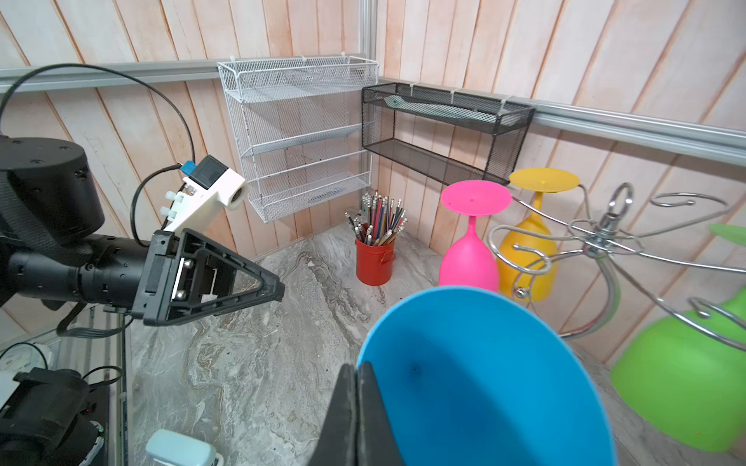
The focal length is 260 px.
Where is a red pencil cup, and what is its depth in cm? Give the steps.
Position in the image: (377, 258)
Edges: (356, 262), (393, 262)
Size in pixels = 393 - 356 = 37 px
Physical size: about 8.5 cm
Depth = focal length * physical size / size in pixels = 260 * 8.5 / 37 = 59.7 cm
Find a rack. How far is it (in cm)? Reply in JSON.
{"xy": [501, 119], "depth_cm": 38.0}
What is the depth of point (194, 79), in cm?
50.6
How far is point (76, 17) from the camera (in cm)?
41.4
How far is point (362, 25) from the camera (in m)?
0.675
